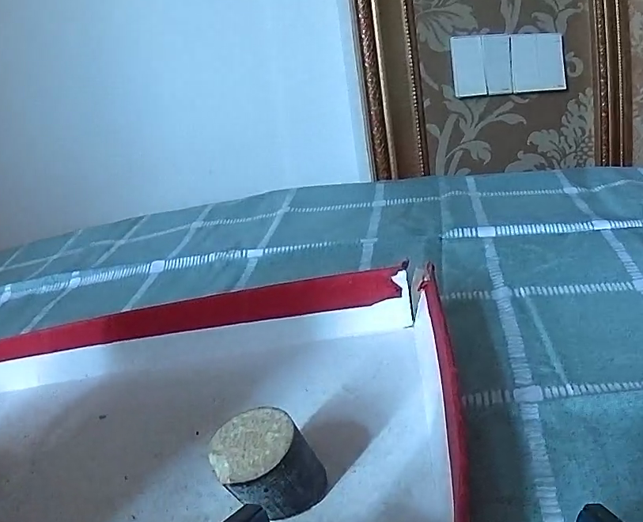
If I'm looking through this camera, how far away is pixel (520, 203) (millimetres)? Pixel (520, 203) sits 481 mm from the camera.
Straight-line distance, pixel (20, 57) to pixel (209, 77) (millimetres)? The distance from pixel (20, 57) to pixel (209, 77) is 302 mm.
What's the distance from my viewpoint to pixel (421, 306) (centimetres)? The distance between the lens and pixel (421, 306) is 29 cm.
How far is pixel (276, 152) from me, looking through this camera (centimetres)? The depth of pixel (276, 152) is 88 cm.
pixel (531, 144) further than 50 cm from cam Yes.
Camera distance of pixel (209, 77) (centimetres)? Relative to the camera, pixel (209, 77) sits at a depth of 84 cm.
